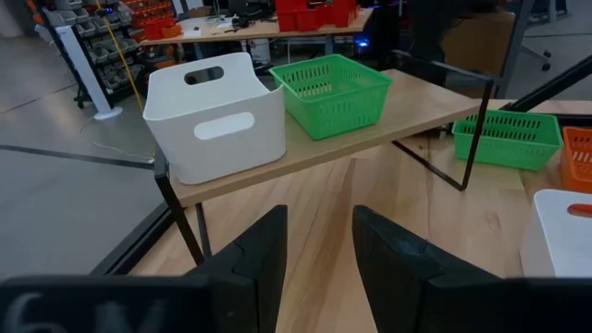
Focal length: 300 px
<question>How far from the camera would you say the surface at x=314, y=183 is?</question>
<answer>The camera is 53.2 cm from the surface at x=314, y=183.</answer>
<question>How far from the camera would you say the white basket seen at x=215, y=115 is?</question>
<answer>The camera is 27.0 cm from the white basket seen at x=215, y=115.</answer>
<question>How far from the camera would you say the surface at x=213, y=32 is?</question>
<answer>The camera is 242.3 cm from the surface at x=213, y=32.</answer>
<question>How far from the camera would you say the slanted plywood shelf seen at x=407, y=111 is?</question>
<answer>The camera is 39.2 cm from the slanted plywood shelf seen at x=407, y=111.</answer>
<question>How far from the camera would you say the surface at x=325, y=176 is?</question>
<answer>The camera is 54.5 cm from the surface at x=325, y=176.</answer>
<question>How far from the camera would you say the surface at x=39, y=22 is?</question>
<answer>The camera is 315.4 cm from the surface at x=39, y=22.</answer>
